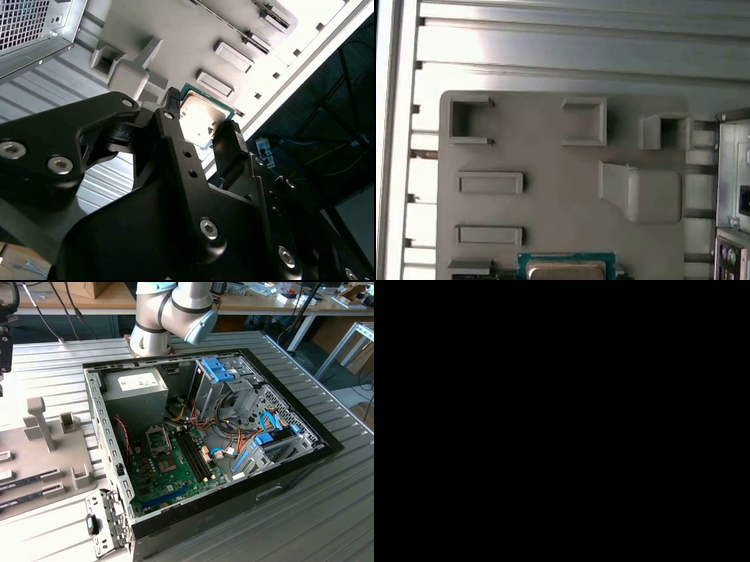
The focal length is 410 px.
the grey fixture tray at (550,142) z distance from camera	35.8 cm
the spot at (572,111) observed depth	36.0 cm
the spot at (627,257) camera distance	36.3 cm
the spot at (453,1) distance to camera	36.3 cm
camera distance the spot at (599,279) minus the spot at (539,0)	-21.3 cm
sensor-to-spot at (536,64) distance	36.6 cm
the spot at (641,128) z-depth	36.3 cm
